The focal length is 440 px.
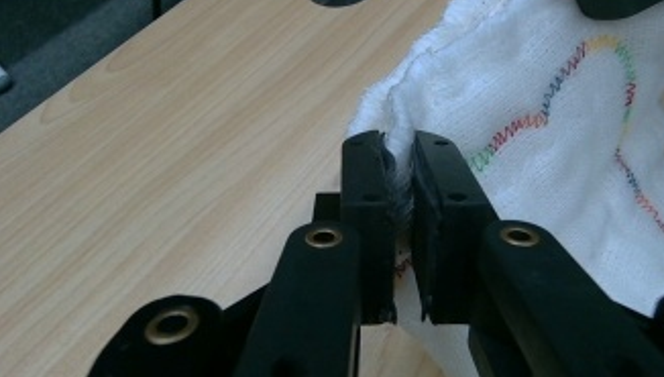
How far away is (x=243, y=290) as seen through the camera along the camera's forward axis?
19.3 cm

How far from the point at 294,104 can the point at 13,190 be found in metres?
0.153

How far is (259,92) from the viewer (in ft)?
0.830

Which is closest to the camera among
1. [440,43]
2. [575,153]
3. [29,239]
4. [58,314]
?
[440,43]

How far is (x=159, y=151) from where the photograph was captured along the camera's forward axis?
241 millimetres

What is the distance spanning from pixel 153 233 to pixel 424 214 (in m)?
0.164

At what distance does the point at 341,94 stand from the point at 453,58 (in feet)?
0.471

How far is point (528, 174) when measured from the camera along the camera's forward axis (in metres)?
0.116

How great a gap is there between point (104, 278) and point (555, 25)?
20.4 centimetres

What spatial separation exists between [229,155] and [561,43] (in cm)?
16.6

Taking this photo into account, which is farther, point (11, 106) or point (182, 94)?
point (11, 106)

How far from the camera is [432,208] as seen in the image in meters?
0.081

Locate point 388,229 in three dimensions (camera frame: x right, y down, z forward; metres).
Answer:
(0.010, 0.007, 0.080)

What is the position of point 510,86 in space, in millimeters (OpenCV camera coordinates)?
(45, -26, 108)

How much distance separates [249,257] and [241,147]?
0.063m

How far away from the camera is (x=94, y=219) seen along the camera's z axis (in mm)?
224

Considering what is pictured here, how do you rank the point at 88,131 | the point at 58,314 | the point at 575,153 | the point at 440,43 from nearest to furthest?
the point at 440,43, the point at 575,153, the point at 58,314, the point at 88,131

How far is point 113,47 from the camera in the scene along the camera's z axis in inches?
54.23

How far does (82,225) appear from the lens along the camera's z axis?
0.733ft

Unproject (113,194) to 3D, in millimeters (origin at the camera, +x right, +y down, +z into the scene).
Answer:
(-110, 3, 230)

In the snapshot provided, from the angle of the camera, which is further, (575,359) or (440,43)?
(440,43)

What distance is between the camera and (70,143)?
0.253m

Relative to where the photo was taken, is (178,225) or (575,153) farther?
(178,225)
